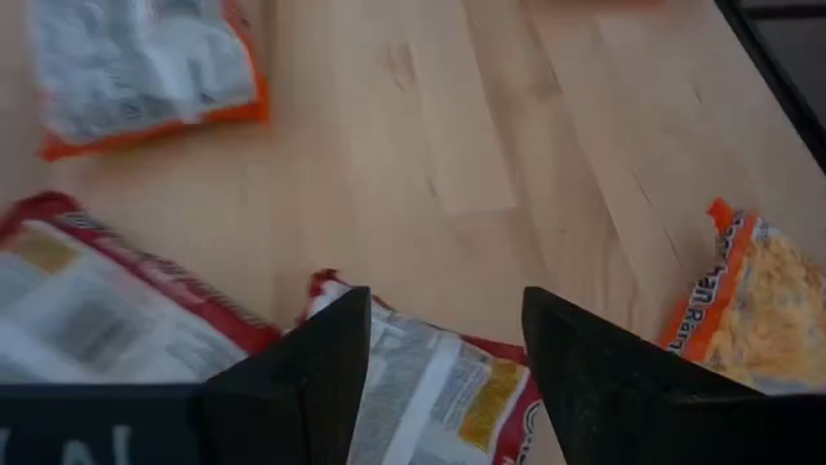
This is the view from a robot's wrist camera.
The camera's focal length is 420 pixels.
Query: Say whether I should move up or down, in my camera's view, to point at the red packet at column 439, row 389.
Result: down
Query: gripper pushed 0.7 inches where it points... still short of the red packet at column 439, row 389?
Result: yep
Query: If the gripper moves 2 inches in the direction it points, is it still short of the orange-edged packet at column 143, row 65, or not?
Result: yep
Query: I want to point straight at the orange-edged packet at column 143, row 65. In my camera view, up or down?
Result: up
Query: Must the jaws be moved left so they line up with the orange-edged packet at column 143, row 65?
Result: yep
